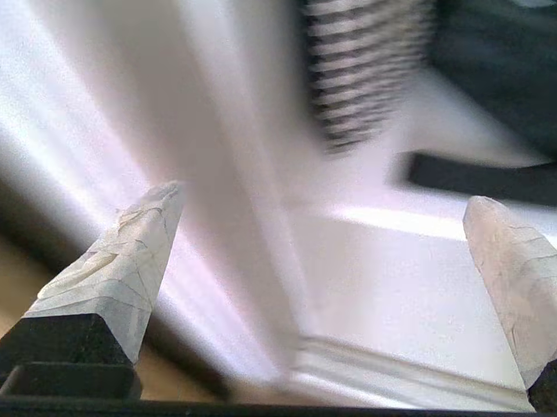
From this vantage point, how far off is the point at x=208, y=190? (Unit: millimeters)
364 millimeters.
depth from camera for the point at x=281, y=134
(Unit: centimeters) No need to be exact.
43 centimeters.
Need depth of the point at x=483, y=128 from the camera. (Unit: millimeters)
438 millimeters.
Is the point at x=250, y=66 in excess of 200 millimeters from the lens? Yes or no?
Yes.
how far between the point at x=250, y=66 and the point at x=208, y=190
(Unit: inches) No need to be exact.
5 inches.
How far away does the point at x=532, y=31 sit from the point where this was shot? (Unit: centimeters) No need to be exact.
39 centimeters.
